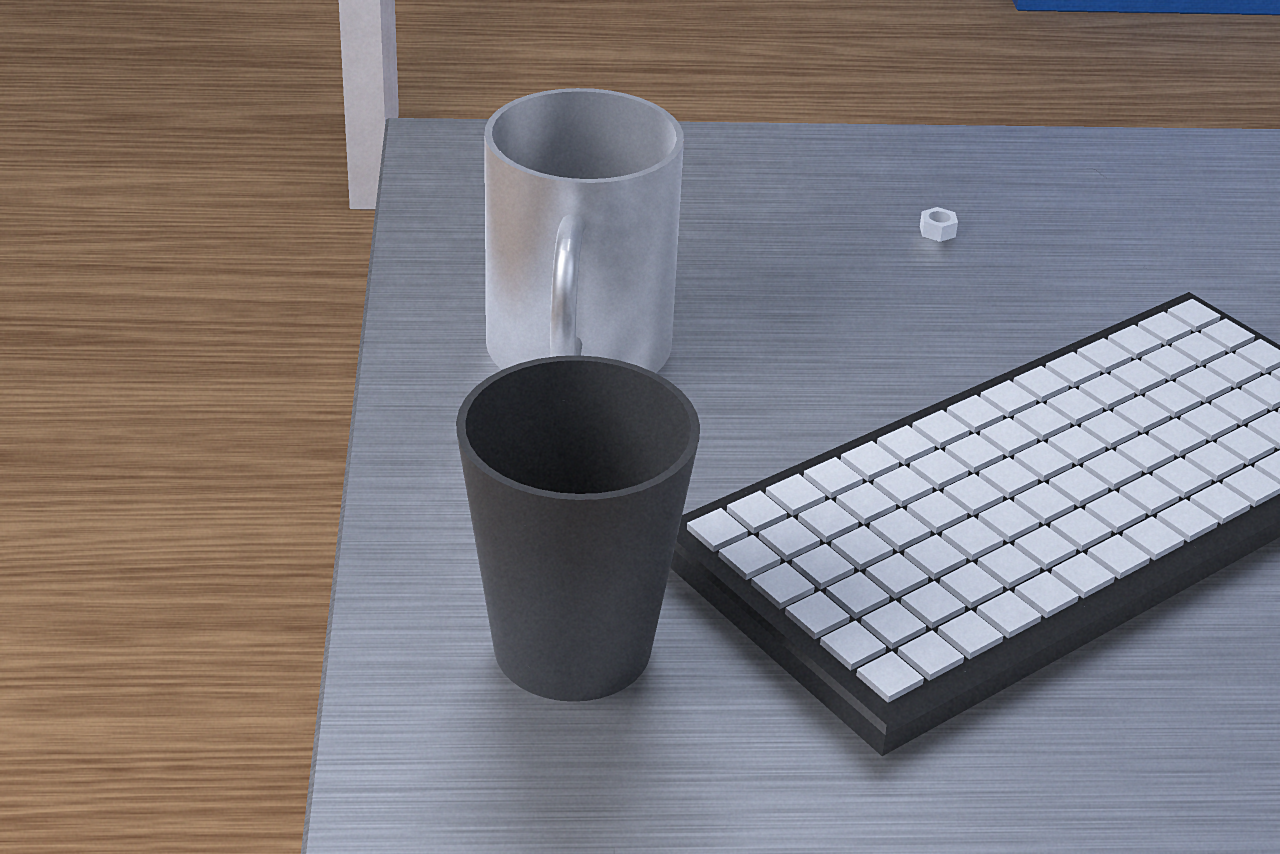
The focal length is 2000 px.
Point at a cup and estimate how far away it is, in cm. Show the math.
Pixel: (568, 548)
Edges: (519, 686), (594, 356)
Size in pixels = √((594 − 519)² + (686 − 356)²) = 338 px
Real size ≈ 11.7 cm
Distance from the camera = focal length × real size / size in pixels = 2000 × 11.7 / 338 = 69.2 cm
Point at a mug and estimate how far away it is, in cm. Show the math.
Pixel: (581, 227)
Edges: (485, 227), (678, 231)
Size in pixels = √((678 − 485)² + (231 − 227)²) = 193 px
Real size ≈ 7.8 cm
Distance from the camera = focal length × real size / size in pixels = 2000 × 7.8 / 193 = 80.8 cm
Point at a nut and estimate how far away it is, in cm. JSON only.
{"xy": [938, 224], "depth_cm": 94.1}
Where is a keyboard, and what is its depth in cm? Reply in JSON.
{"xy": [1003, 520], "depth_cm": 74.9}
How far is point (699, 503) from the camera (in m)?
0.78
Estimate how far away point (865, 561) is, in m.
0.73
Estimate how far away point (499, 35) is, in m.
2.58
